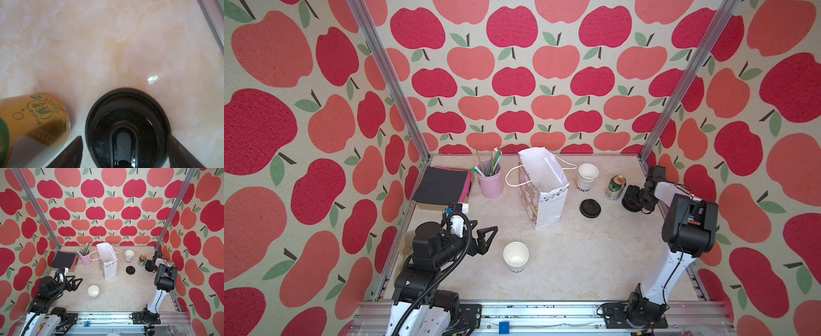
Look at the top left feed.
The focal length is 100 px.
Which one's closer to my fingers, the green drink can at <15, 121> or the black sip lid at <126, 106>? the black sip lid
